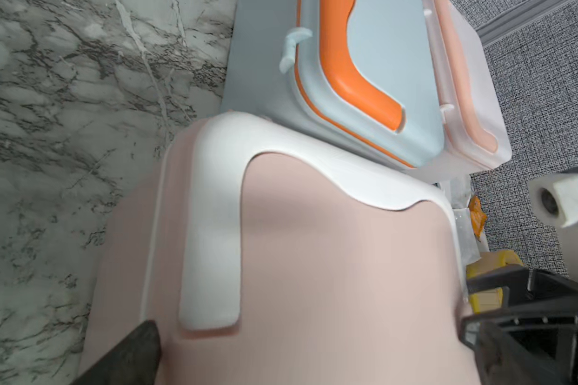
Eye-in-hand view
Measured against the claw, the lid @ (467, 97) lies right.
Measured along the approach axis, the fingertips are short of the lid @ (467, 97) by 11.1 in.
